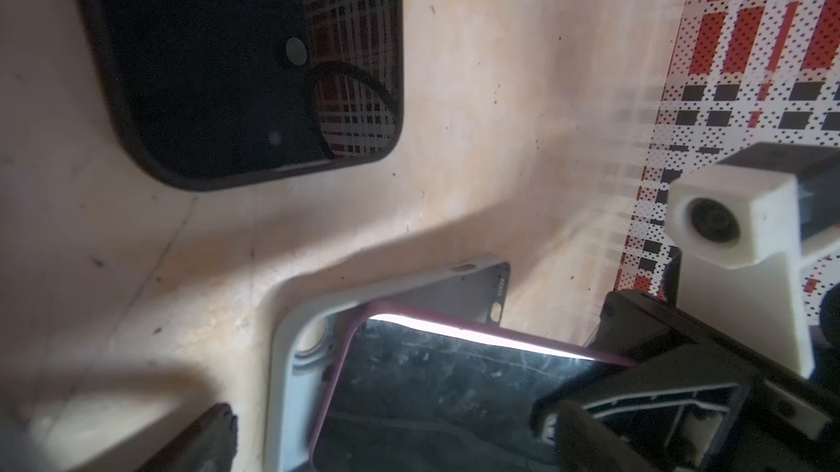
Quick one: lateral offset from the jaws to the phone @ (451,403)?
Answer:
right 2.4cm
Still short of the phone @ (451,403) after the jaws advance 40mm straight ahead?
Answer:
nope
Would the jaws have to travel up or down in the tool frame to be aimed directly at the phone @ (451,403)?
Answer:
down
